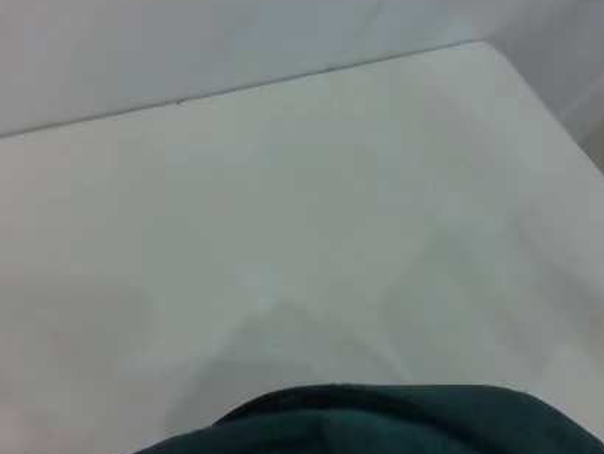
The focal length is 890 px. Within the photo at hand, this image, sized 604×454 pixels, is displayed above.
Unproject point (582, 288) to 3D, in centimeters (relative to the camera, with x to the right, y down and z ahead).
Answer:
(20.6, 4.5, 66.0)

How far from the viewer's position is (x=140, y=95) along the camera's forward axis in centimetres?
50.2

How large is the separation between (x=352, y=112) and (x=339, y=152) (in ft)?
0.15

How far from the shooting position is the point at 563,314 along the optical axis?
0.63 metres

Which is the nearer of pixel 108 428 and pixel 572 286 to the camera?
pixel 108 428

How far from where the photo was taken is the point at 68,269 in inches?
16.89

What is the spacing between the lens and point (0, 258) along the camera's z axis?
412 millimetres

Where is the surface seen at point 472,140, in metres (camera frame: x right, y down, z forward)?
(0.130, -0.066, 0.692)

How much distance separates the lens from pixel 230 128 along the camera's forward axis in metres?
0.55

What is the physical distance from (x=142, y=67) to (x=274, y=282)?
0.14 metres

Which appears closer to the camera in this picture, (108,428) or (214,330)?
(108,428)

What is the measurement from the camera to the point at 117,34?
0.44m

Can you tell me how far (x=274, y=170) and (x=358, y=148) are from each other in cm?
8.2

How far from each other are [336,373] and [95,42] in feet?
0.69

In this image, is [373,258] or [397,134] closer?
[373,258]

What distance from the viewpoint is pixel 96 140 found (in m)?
0.48

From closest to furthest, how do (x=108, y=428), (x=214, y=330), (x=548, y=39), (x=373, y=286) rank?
1. (x=108, y=428)
2. (x=214, y=330)
3. (x=373, y=286)
4. (x=548, y=39)

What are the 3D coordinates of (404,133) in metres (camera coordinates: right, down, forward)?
(0.074, -0.067, 0.649)

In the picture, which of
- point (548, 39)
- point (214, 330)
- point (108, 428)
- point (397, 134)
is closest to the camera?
point (108, 428)

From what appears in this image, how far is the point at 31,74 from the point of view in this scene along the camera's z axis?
16.60 inches

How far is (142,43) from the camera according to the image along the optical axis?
45.7 centimetres

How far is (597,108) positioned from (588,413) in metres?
0.99

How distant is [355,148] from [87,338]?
10.21 inches
